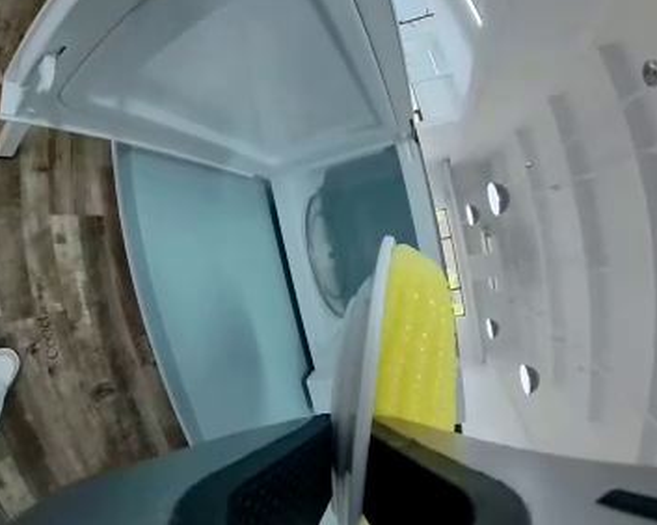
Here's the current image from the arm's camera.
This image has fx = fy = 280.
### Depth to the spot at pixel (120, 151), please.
9.5 inches

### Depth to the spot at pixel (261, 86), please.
8.8 inches

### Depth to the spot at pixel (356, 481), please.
3.1 inches

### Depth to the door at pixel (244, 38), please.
6.3 inches

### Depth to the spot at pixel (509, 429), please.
178.2 inches

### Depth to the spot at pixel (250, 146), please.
13.3 inches

